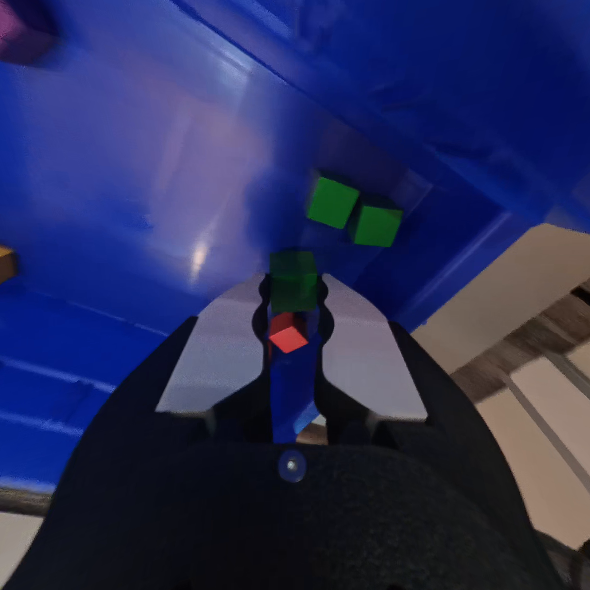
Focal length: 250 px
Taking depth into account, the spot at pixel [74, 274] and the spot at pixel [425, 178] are 8.7 in apart.
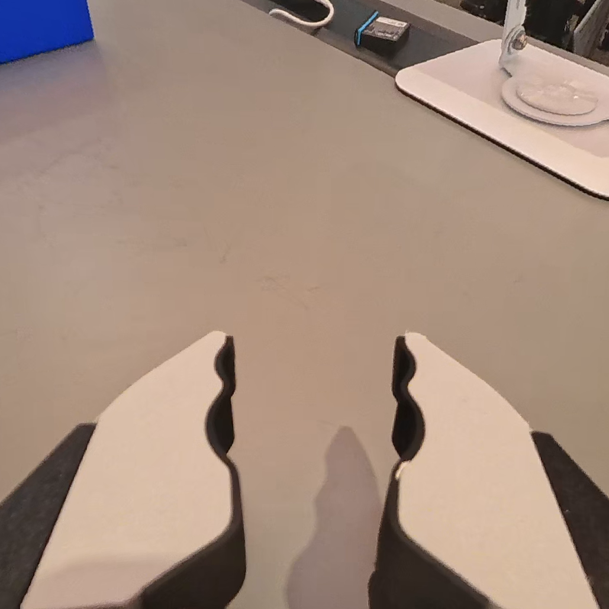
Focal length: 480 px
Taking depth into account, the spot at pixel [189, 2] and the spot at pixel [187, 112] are 9.3 in apart.
